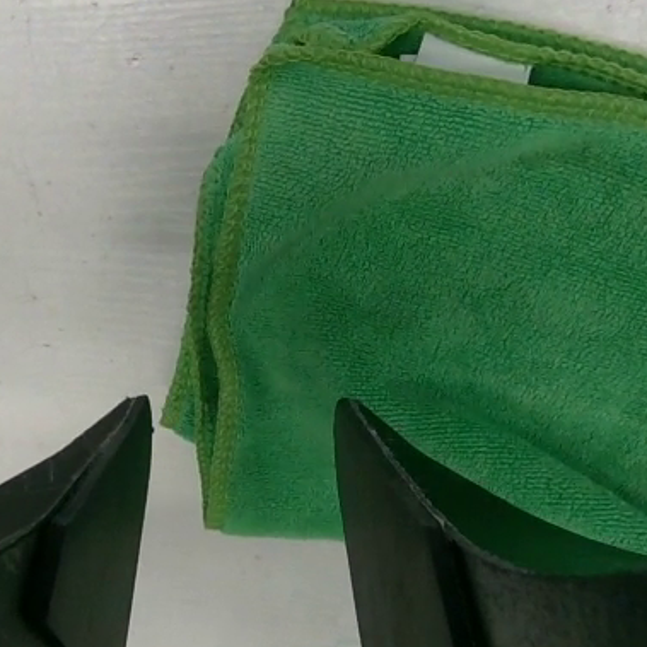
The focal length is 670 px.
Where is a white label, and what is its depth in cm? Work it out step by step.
Location: (441, 55)
Opposite edges: (421, 48), (527, 74)
Apparent size = sqrt((527 - 421)**2 + (74 - 48)**2) = 109 px
Real size ~ 2.4 cm
Depth = focal length * real size / apparent size = 670 * 2.4 / 109 = 14.8 cm
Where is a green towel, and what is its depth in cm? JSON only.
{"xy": [531, 270], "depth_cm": 17.3}
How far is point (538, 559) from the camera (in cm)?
6.3
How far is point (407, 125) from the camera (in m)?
0.149
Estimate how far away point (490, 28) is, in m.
0.150
